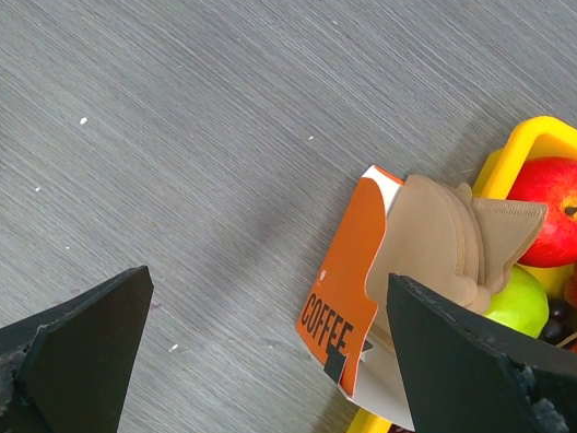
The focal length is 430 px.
Checking: how far is pixel (208, 211) from my camera right now, in cm? -> 32.7 cm.
What's the z-distance of pixel (192, 102) from the camera, in cm? -> 32.5 cm.
What is the true 3D distance from pixel (491, 22) to pixel (364, 287), in cm? -> 25.1 cm.
Could you work out the distance between pixel (192, 102) and pixel (208, 211), in cm? -> 8.4 cm.
Range to pixel (127, 206), in cm? -> 32.1 cm.
Let me know the depth of pixel (455, 252). Report lengths in cm. -> 24.6 cm.
